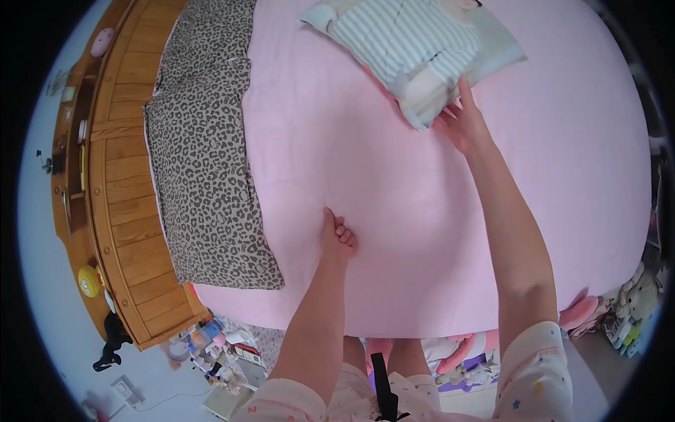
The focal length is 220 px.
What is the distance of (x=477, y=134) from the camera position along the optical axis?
264 mm

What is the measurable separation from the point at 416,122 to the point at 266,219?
434 mm

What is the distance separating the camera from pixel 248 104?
1.648 feet

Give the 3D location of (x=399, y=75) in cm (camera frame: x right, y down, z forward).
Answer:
(9.5, -25.0, 32.4)

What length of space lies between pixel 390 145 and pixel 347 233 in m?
0.23

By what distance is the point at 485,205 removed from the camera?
0.26m

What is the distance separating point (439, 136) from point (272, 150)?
40.2 centimetres

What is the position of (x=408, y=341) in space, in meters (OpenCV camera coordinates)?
(0.218, 0.451, 0.643)

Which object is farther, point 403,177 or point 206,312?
point 206,312

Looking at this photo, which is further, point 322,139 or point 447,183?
point 322,139

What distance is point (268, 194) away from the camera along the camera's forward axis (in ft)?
1.77

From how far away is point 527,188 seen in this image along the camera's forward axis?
0.38 m

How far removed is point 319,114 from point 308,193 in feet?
0.64

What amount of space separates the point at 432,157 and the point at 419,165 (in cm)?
3.4

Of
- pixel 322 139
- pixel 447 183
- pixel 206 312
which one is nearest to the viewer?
pixel 447 183

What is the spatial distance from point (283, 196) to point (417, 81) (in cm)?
40.7

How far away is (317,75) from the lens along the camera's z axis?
1.506 ft

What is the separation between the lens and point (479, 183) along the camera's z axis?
0.27 meters

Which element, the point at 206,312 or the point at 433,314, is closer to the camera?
the point at 433,314

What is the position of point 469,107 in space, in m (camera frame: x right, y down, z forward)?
(0.189, -0.163, 0.266)

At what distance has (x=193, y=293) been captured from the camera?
26.16 inches

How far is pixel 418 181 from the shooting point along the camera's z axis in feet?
1.51

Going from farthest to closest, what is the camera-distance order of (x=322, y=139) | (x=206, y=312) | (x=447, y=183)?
1. (x=206, y=312)
2. (x=322, y=139)
3. (x=447, y=183)
